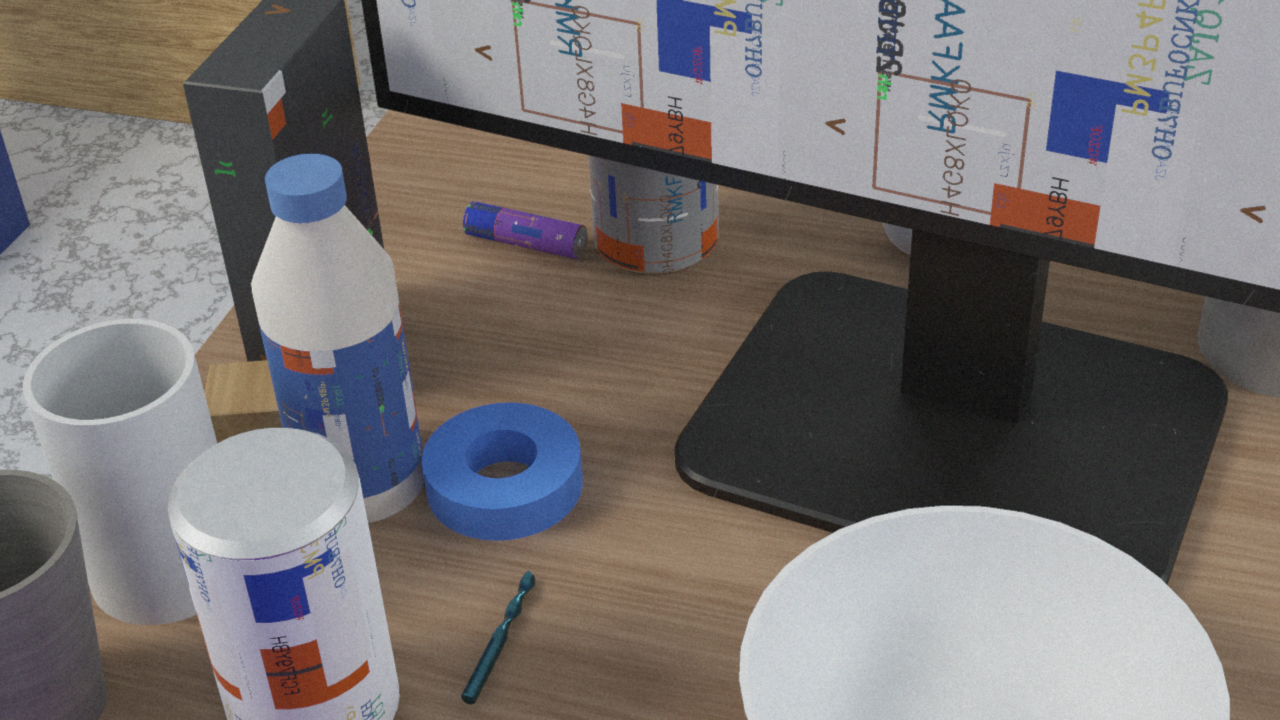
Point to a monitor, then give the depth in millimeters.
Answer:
(983,198), 705 millimeters

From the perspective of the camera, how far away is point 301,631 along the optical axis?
605 millimetres

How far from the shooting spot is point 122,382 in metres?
0.715

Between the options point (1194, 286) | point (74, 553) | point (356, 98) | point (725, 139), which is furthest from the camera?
point (356, 98)

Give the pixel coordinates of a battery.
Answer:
[525,230]

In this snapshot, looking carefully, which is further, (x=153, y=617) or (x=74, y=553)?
(x=153, y=617)

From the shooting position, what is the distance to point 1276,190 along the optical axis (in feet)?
2.119

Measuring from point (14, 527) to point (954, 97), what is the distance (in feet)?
1.316

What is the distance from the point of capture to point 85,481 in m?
0.669

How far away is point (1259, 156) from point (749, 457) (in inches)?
9.89

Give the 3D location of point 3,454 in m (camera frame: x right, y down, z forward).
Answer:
(-0.768, 0.114, 2.091)

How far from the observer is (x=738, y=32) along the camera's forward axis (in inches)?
27.96

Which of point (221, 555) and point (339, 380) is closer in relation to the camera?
point (221, 555)

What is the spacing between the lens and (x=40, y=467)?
2.070 metres

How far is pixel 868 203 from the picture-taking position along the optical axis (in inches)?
28.84

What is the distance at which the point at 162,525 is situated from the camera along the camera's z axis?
0.687 meters

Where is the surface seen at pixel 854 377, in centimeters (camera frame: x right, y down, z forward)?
(10.0, 0.8, 80.9)

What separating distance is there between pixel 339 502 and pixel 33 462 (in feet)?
5.283

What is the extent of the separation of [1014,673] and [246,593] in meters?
0.294
